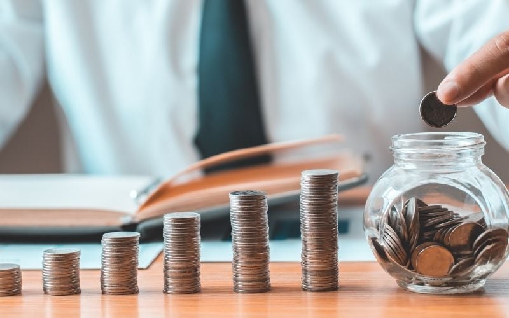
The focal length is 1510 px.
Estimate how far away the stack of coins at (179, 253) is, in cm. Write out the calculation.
Edges: (181, 212), (181, 294)
Real size ≈ 4.8 cm
Size in the image = 294 − 212 = 82 px
Distance from the camera = focal length × real size ÷ size in the image = 1510 × 4.8 ÷ 82 = 88.4 cm
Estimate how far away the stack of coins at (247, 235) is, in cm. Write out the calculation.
Edges: (247, 190), (252, 293)
Real size ≈ 5.9 cm
Size in the image = √((252 − 247)² + (293 − 190)²) = 103 px
Distance from the camera = focal length × real size ÷ size in the image = 1510 × 5.9 ÷ 103 = 86.5 cm
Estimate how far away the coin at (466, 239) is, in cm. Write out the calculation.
Edges: (448, 232), (482, 232)
Real size ≈ 1.9 cm
Size in the image = 482 − 448 = 34 px
Distance from the camera = focal length × real size ÷ size in the image = 1510 × 1.9 ÷ 34 = 84.4 cm
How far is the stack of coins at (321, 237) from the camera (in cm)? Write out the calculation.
Edges: (319, 169), (318, 291)
Real size ≈ 7.0 cm
Size in the image = √((319 − 318)² + (291 − 169)²) = 122 px
Distance from the camera = focal length × real size ÷ size in the image = 1510 × 7.0 ÷ 122 = 86.6 cm
